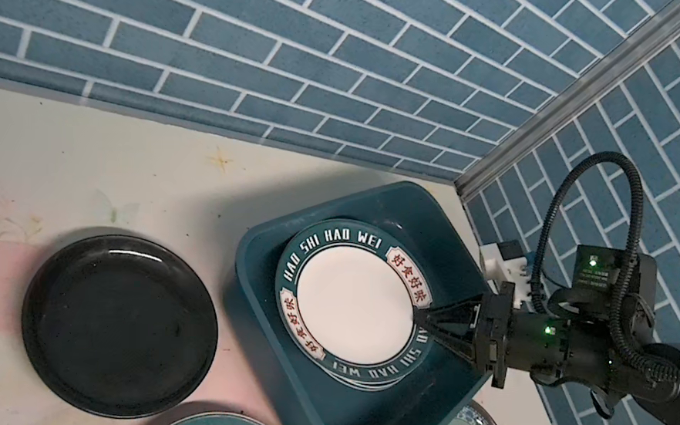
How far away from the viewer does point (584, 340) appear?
1.511 ft

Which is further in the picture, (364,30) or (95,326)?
(364,30)

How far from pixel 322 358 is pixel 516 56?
1.542ft

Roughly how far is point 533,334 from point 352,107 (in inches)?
14.54

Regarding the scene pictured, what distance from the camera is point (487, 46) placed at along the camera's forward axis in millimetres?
677

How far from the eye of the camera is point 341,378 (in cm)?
52.4

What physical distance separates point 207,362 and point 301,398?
9.1 cm

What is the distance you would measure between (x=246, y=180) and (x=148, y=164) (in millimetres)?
112

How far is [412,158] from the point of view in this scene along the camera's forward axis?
2.832ft

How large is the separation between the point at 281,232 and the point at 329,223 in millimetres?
73

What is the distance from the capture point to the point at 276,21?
0.552 metres

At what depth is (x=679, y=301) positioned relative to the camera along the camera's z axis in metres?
0.680

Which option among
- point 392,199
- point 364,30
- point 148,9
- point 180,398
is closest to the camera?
point 180,398

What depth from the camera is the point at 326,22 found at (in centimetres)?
57.3

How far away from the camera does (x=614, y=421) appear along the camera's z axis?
73.2cm

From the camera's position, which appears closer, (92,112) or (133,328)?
(133,328)

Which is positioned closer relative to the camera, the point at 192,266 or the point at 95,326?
the point at 95,326

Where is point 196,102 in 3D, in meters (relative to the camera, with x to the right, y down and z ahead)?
(-0.163, -0.116, 0.617)

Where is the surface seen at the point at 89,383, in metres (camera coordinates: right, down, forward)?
(-0.188, 0.122, 0.401)

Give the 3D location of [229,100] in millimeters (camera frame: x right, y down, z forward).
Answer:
(-129, -121, 632)

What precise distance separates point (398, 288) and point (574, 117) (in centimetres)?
43.7

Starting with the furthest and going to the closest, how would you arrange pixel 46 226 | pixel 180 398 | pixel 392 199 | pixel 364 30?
pixel 392 199 → pixel 364 30 → pixel 46 226 → pixel 180 398

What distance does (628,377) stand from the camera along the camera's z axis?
1.357ft
